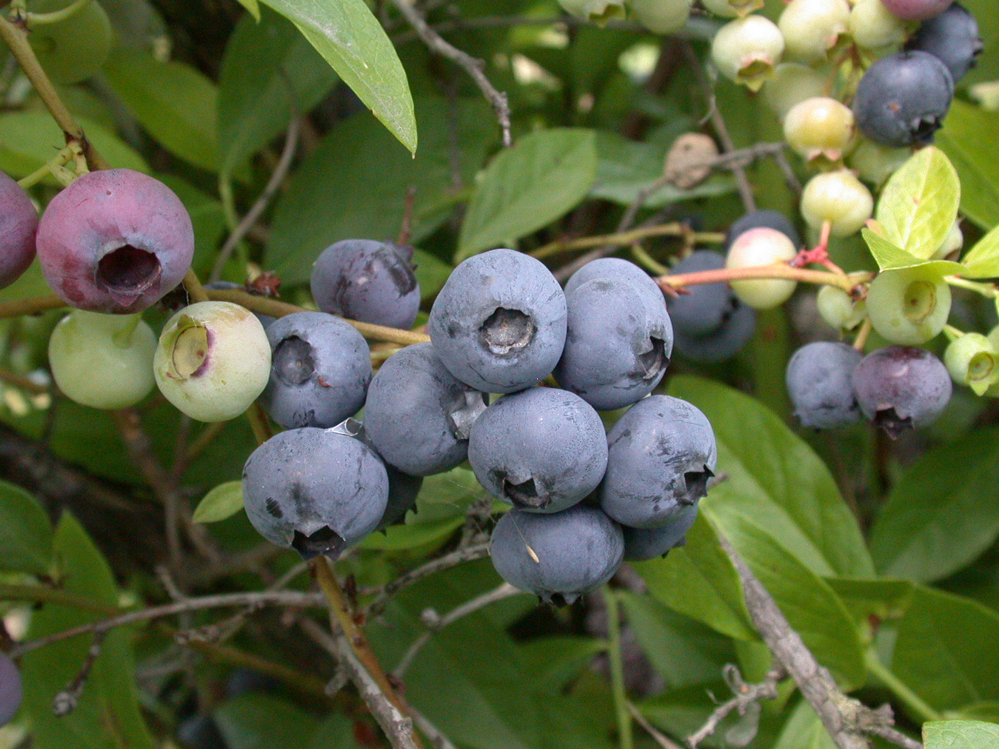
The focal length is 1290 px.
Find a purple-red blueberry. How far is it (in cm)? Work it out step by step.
Position in the image: (115, 241)
Opposite edges: (39, 257), (191, 227)
Apparent size = √((191 - 39)² + (257 - 227)²) = 155 px
True size ≈ 1.6 cm
Depth = focal length × true size / apparent size = 1290 × 1.6 / 155 = 13.3 cm
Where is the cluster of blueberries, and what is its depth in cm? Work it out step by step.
Position in the image: (459, 417)
Opposite edges: (267, 392), (710, 437)
Apparent size = √((710 - 267)² + (437 - 392)²) = 445 px
True size ≈ 4.7 cm
Depth = focal length × true size / apparent size = 1290 × 4.7 / 445 = 13.6 cm
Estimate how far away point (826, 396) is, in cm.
16.8
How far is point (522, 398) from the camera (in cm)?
13.4
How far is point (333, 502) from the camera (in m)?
0.14
